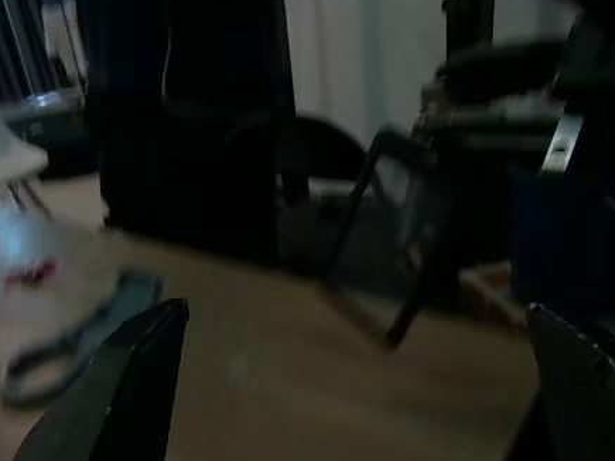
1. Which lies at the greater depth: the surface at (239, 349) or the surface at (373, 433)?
surface at (239, 349)
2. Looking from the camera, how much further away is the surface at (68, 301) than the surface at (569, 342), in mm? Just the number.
405
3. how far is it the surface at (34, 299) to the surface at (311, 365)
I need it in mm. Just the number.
278
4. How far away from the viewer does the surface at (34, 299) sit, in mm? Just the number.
507
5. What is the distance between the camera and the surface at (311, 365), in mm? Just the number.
382
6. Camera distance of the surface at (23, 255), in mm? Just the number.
599
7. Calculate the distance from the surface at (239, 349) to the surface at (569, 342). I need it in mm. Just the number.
336
